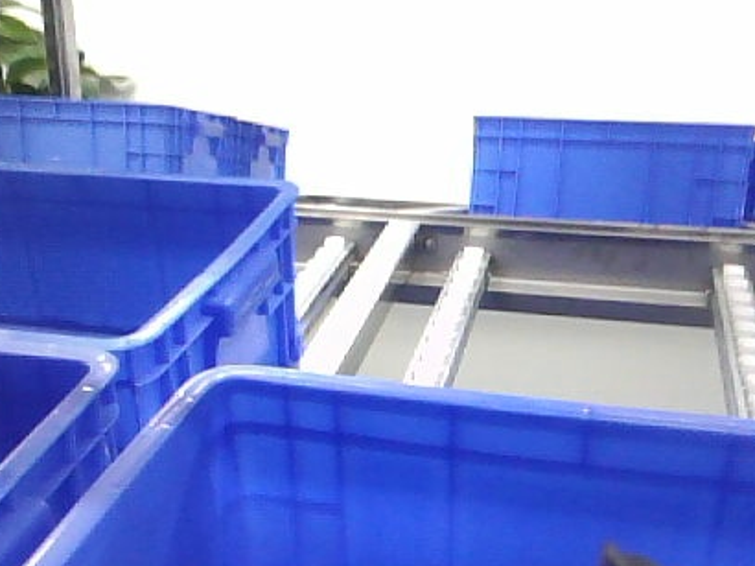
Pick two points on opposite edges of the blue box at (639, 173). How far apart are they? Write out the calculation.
Actual size: about 40.8 cm
Edges: (474, 167), (747, 177)
Size in the image = sqrt((747 - 474)^2 + (177 - 167)^2) = 273 px
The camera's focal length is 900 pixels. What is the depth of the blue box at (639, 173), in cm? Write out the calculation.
Distance = focal length * actual size / size in the image = 900 * 40.8 / 273 = 134.5 cm
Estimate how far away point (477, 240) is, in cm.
111.6
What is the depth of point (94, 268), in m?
0.864
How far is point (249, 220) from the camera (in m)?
0.803
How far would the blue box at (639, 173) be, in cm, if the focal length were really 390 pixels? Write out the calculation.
Distance = focal length * actual size / size in the image = 390 * 40.8 / 273 = 58.3 cm
